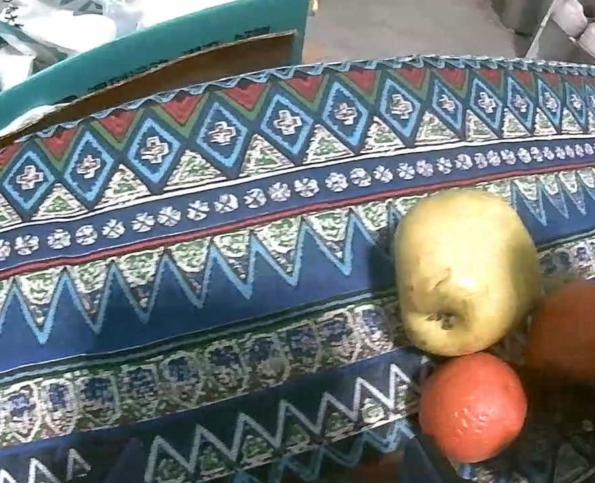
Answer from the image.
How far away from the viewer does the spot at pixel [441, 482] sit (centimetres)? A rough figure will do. approx. 8 cm
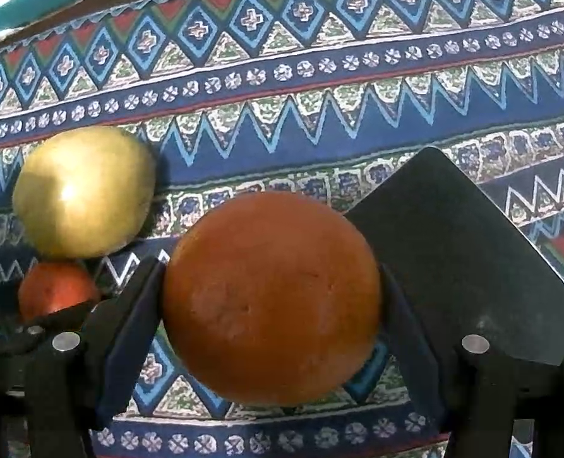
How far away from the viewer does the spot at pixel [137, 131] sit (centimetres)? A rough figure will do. approx. 23 cm
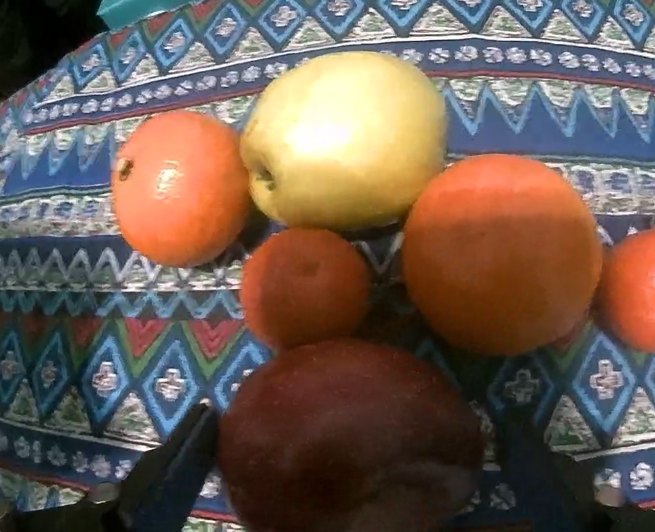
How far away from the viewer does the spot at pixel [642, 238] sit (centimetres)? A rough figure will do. approx. 11 cm
